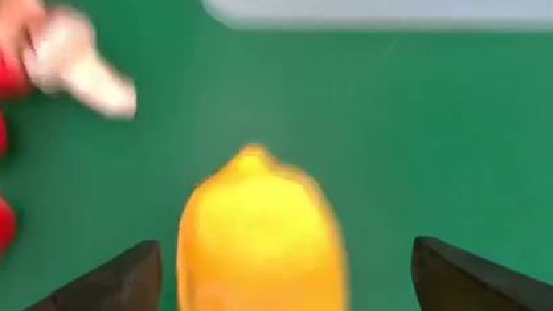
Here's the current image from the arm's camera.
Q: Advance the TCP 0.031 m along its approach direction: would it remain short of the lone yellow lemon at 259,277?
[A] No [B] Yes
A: A
